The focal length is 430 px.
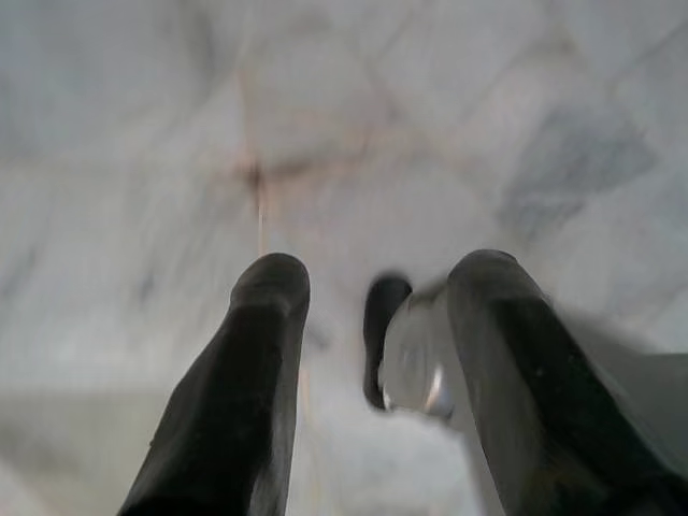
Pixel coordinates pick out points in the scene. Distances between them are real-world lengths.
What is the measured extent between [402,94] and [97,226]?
46.5 centimetres

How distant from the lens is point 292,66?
59.5 centimetres

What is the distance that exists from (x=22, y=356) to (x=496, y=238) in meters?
0.70

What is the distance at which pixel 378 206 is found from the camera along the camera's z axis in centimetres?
61.8

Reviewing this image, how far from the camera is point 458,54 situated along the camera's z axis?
0.61 m

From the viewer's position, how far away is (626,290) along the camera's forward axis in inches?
25.99

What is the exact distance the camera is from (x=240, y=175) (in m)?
0.60

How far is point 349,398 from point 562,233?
400 mm

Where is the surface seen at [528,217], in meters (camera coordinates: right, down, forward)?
(0.273, -0.063, 0.636)

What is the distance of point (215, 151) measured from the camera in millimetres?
594

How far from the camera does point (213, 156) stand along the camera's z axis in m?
0.59

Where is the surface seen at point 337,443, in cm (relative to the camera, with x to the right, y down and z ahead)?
(-1.0, 26.9, 63.0)

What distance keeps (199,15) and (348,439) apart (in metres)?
0.63

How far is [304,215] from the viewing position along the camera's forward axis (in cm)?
61.0

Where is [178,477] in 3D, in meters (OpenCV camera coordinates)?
(-0.029, 0.039, 0.076)

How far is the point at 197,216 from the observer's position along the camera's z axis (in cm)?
59.9

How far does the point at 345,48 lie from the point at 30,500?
78.3 centimetres

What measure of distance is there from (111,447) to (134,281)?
24.5 centimetres
